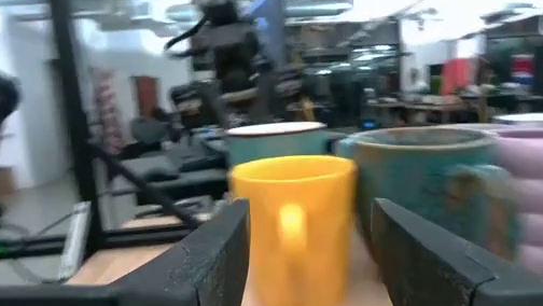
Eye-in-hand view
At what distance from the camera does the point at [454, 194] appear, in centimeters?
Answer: 20.7 cm.
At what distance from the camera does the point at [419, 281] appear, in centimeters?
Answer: 7.6 cm.
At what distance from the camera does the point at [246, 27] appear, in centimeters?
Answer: 48.4 cm.
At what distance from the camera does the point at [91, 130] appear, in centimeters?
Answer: 70.3 cm.
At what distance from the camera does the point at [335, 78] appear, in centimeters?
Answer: 493.1 cm.
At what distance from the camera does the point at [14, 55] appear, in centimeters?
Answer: 430.3 cm.
